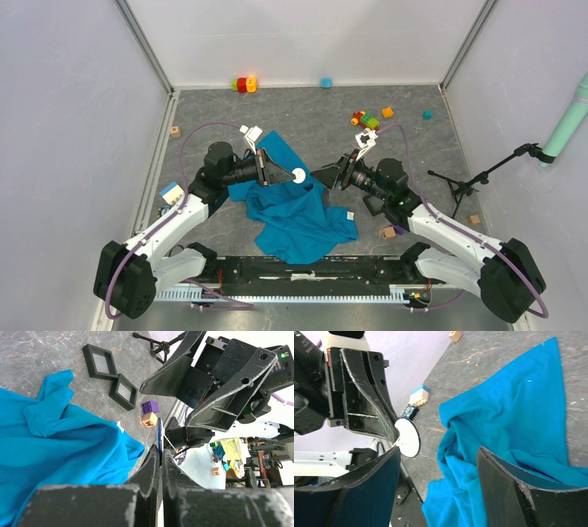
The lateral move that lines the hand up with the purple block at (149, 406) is 3.4 cm to the left.
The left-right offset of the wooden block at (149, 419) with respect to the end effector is 3.3 cm to the left.
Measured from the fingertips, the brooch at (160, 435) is 1.8 cm away.
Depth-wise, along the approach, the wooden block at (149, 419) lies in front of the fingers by 25.2 cm.
